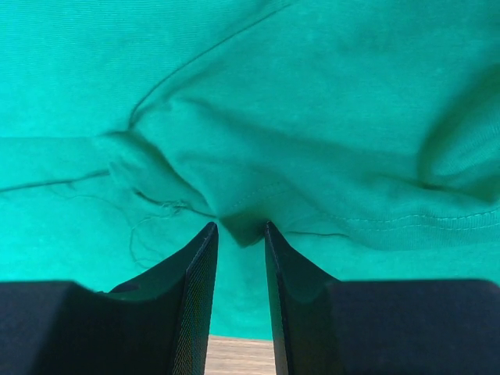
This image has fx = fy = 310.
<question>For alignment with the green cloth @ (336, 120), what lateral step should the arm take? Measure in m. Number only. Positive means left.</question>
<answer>-0.041</answer>
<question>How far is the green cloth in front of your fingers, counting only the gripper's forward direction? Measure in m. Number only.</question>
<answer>0.022</answer>
